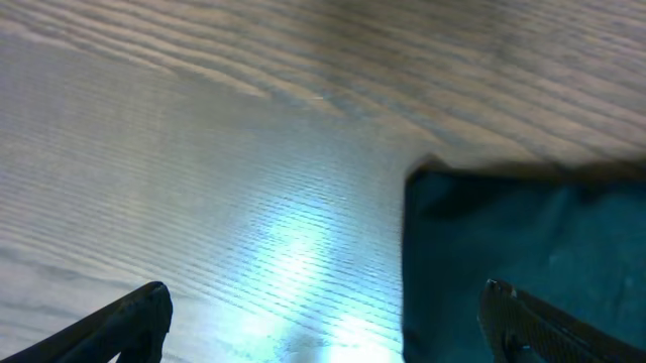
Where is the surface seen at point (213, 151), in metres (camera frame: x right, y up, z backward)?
(-0.091, 0.025, -0.265)

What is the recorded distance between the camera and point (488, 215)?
0.252 metres

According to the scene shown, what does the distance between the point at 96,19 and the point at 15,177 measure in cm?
15.6

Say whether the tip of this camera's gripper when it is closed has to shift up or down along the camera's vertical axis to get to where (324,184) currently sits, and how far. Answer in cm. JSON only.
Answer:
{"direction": "up", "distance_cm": 3.2}

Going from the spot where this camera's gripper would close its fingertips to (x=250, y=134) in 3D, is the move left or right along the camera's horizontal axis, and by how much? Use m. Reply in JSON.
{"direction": "left", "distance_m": 0.058}

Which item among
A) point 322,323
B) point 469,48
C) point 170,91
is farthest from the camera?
point 322,323

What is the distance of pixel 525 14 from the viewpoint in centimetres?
23.2

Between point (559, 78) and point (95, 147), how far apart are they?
1.209ft

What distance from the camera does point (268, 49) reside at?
0.249m

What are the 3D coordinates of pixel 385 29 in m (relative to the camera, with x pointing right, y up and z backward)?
(0.044, 0.112, -0.241)

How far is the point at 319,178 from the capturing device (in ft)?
0.859

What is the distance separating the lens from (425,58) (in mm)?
242

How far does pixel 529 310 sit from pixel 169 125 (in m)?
0.268

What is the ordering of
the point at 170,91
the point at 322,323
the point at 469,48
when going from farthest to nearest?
the point at 322,323
the point at 170,91
the point at 469,48

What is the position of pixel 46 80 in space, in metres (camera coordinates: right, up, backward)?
(-0.229, 0.084, -0.267)

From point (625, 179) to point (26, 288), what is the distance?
514 mm

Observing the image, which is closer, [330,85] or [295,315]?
[330,85]

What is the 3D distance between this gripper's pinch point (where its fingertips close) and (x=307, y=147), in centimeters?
17.5

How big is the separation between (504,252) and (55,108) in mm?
382

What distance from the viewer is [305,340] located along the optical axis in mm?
285

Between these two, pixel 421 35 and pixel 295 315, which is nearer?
pixel 421 35

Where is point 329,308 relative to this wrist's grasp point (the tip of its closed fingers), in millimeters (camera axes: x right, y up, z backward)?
(4, -74, -183)

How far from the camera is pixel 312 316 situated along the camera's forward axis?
11.07 inches

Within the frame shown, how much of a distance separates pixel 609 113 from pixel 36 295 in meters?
0.503

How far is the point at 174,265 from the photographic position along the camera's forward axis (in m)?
0.284

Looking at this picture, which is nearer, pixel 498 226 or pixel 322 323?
pixel 498 226

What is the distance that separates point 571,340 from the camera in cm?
6.4
